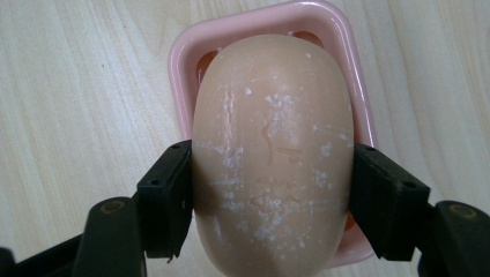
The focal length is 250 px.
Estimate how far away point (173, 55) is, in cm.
11.2
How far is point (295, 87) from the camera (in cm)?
7.0
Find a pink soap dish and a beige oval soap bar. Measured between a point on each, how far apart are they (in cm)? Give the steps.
Pink soap dish: at (310, 20), depth ≈ 11.3 cm
Beige oval soap bar: at (273, 144), depth ≈ 6.9 cm
Difference in the image plane ≈ 5.9 cm
Depth difference = 11.3 - 6.9 = 4.4 cm
Total distance = √(difference in the image plane² + depth difference²) = √(5.9² + 4.4²) = 7.4 cm
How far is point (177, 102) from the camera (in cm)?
11.3
